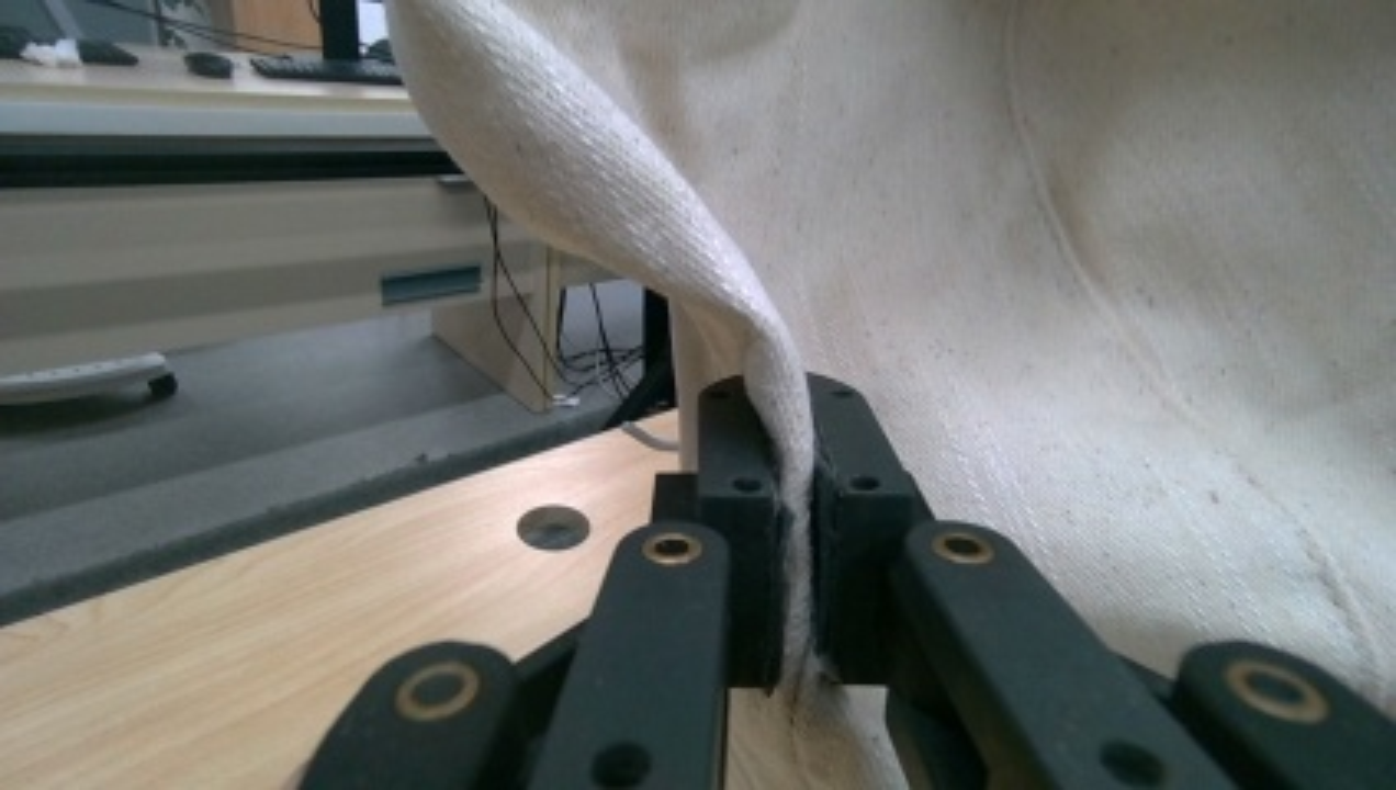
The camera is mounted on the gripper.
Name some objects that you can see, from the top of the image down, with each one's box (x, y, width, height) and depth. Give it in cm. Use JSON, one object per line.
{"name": "white desk", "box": [0, 46, 606, 362], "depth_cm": 111.6}
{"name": "black computer mouse", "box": [184, 53, 50, 26], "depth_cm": 126.1}
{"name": "black keyboard", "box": [250, 56, 152, 30], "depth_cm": 144.3}

